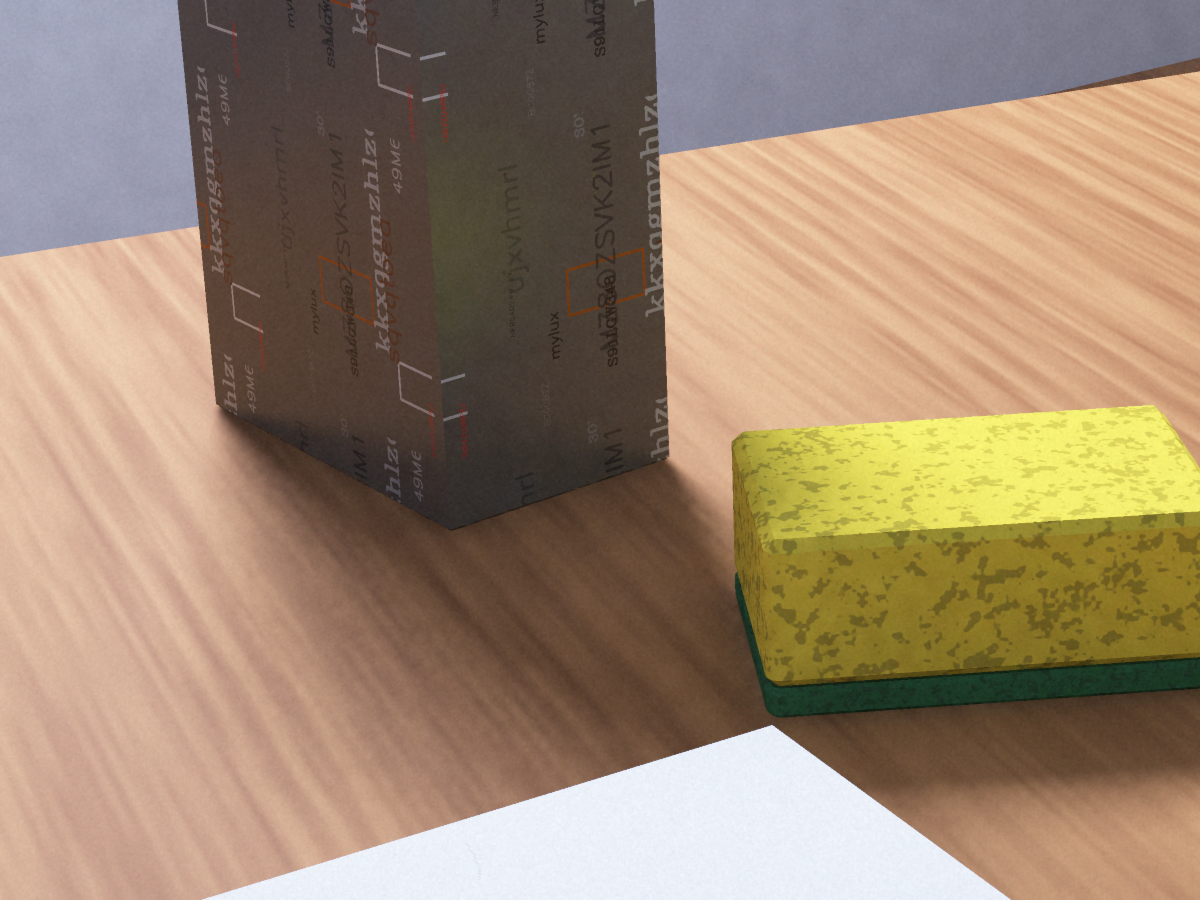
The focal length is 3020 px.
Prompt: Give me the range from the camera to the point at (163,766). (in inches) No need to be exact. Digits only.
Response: 21

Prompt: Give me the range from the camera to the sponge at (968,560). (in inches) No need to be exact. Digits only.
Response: 21

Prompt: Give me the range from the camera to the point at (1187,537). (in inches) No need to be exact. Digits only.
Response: 21

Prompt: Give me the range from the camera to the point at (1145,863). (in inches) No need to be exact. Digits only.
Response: 20

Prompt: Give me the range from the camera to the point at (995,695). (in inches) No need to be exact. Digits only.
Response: 22

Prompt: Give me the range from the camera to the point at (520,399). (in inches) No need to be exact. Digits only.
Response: 25

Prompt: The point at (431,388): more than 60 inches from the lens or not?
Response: No.

